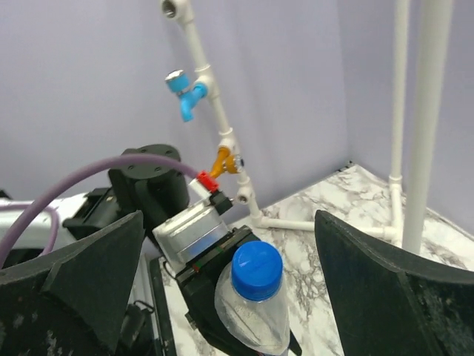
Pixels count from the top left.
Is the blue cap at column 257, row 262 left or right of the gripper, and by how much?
1.6 centimetres right
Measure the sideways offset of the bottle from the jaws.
1.3 centimetres right
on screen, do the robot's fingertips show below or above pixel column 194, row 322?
above
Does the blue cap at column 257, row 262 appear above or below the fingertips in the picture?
below
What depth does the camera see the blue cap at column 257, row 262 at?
16.6 centimetres
